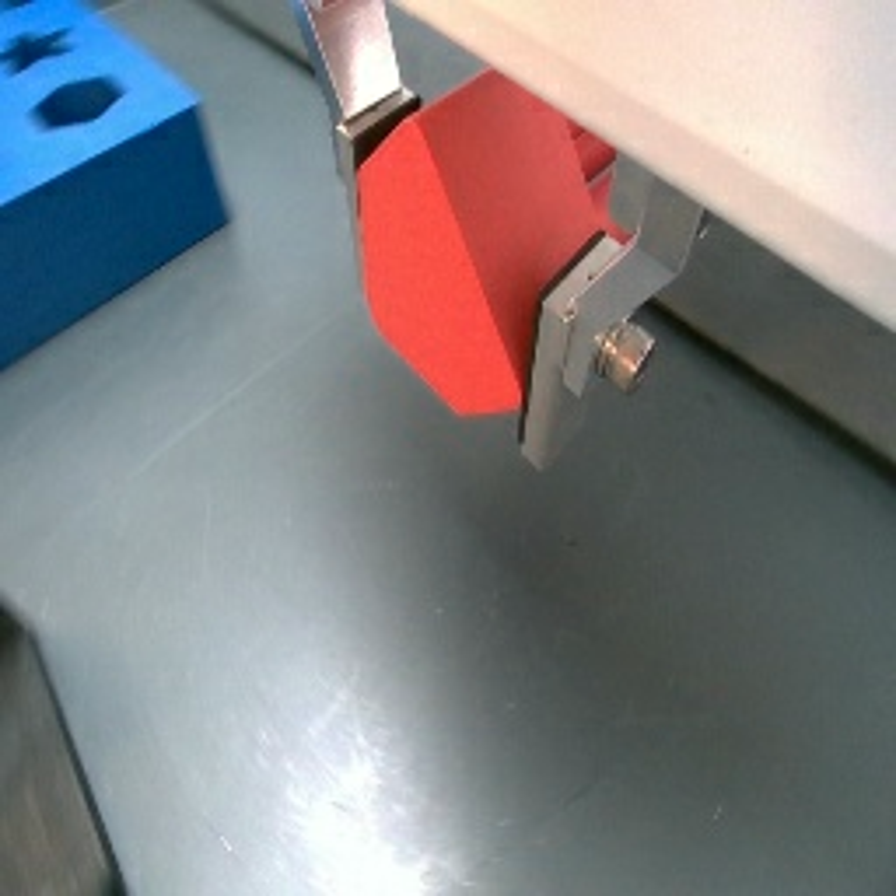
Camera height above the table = 0.167m
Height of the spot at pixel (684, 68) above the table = 0.138m
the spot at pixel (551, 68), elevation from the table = 0.133m
